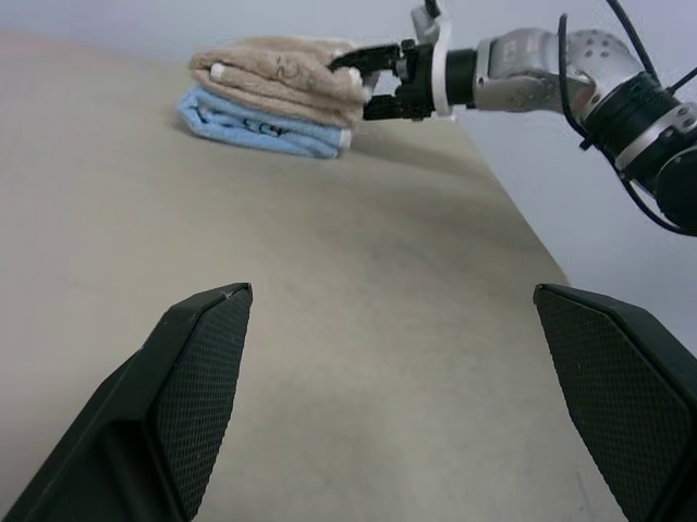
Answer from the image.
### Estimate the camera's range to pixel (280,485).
6 inches

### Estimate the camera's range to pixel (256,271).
9 inches

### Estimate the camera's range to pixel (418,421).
7 inches

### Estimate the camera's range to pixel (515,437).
7 inches

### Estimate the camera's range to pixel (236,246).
10 inches

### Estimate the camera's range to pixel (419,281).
11 inches

